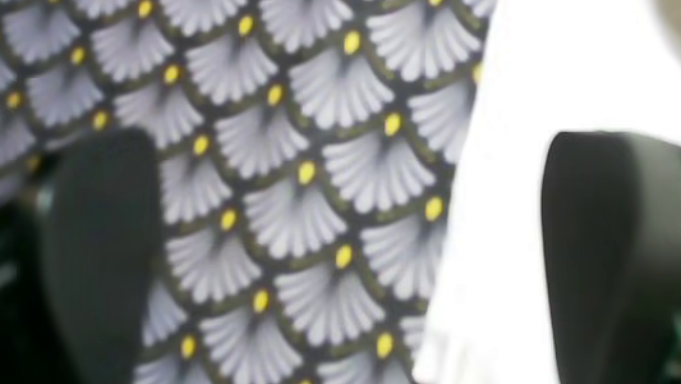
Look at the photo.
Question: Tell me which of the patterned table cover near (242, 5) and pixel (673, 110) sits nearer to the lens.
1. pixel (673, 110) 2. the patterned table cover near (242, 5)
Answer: 1

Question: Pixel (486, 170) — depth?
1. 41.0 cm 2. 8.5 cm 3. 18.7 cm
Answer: 3

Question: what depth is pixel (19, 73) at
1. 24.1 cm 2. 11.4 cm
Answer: 1

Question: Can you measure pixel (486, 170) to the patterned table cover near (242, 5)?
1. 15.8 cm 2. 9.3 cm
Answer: 2

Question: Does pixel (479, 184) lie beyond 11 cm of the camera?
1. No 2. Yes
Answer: 2

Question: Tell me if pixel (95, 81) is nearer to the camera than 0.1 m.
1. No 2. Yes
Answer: 1

